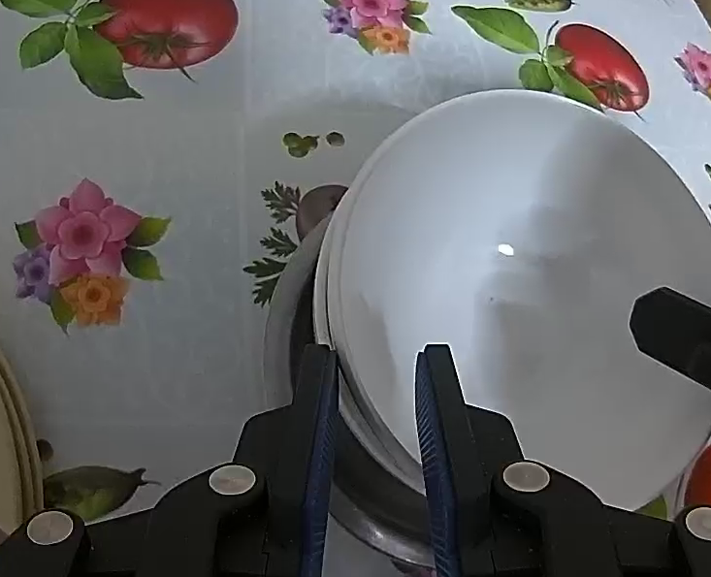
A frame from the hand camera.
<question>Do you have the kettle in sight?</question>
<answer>No</answer>
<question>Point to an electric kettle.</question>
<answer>Not found</answer>
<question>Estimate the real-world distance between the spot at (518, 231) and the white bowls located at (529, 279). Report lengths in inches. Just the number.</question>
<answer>0.6</answer>
